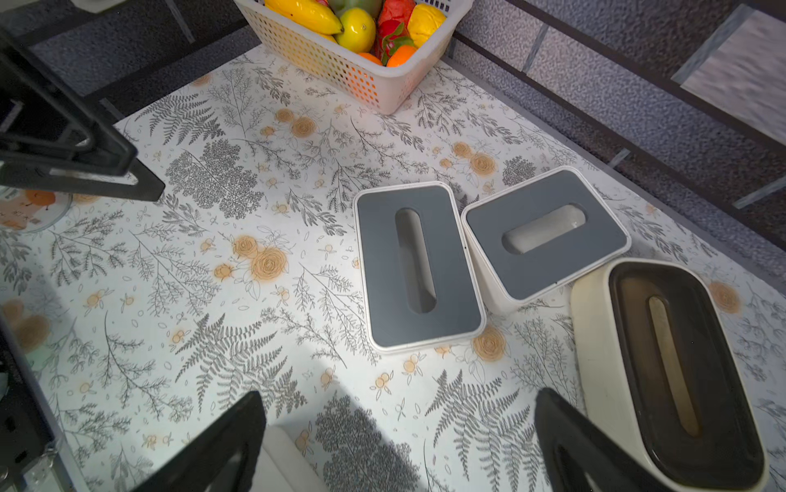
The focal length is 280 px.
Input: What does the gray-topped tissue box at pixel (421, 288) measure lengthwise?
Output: 7.1 in
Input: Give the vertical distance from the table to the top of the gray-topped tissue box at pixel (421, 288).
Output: 2.3 in
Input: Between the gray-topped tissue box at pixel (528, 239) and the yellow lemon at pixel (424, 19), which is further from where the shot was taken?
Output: the yellow lemon
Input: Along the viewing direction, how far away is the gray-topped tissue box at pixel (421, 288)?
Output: 12.0 in
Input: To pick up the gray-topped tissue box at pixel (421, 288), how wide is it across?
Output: 4.8 in
